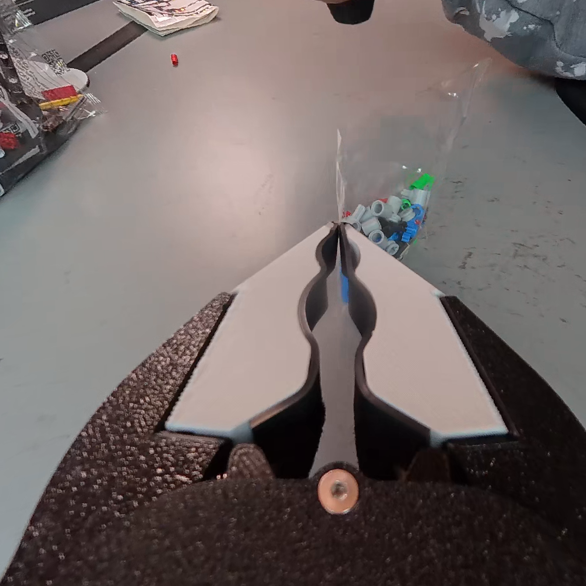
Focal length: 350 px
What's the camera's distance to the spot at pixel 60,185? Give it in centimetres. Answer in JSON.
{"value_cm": 28.2}
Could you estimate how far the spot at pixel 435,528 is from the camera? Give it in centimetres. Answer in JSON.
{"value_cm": 4.8}
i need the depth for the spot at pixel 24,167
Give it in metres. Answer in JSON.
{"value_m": 0.281}
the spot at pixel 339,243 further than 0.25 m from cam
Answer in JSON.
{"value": false}
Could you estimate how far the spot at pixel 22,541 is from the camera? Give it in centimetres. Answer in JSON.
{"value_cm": 16.1}
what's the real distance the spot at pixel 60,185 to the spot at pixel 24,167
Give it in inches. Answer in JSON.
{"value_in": 1.0}
